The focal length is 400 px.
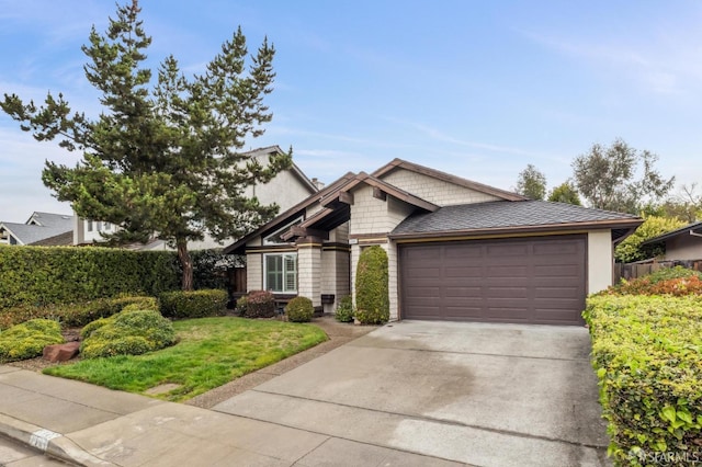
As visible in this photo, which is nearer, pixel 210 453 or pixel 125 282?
pixel 210 453

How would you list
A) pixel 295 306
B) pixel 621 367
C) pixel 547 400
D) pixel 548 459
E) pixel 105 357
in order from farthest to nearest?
1. pixel 295 306
2. pixel 105 357
3. pixel 547 400
4. pixel 548 459
5. pixel 621 367

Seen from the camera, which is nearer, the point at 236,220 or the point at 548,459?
the point at 548,459

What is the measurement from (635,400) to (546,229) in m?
7.97

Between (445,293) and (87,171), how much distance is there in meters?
10.8

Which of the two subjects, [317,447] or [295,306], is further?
[295,306]

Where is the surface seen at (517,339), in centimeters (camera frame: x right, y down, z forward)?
(362, 231, 870)

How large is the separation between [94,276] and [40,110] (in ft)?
17.1

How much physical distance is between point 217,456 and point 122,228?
11.3 metres

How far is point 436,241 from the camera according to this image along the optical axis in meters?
11.5

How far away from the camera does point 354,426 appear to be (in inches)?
187

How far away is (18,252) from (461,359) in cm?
1219

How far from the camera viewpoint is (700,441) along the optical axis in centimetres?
252

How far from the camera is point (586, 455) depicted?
12.7 feet

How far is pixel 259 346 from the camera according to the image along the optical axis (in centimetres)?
870

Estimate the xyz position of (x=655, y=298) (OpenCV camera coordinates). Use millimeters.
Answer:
(4710, 1010, 6180)

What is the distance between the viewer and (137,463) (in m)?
4.09

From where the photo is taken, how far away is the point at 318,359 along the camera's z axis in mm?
7898

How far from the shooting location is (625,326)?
4094 millimetres

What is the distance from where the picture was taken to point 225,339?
9.30 meters

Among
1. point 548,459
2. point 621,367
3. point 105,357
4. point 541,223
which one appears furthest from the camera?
point 541,223

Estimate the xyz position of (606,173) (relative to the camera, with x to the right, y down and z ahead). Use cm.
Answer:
(1876, -440, 2938)

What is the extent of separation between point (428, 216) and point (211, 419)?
30.6 feet
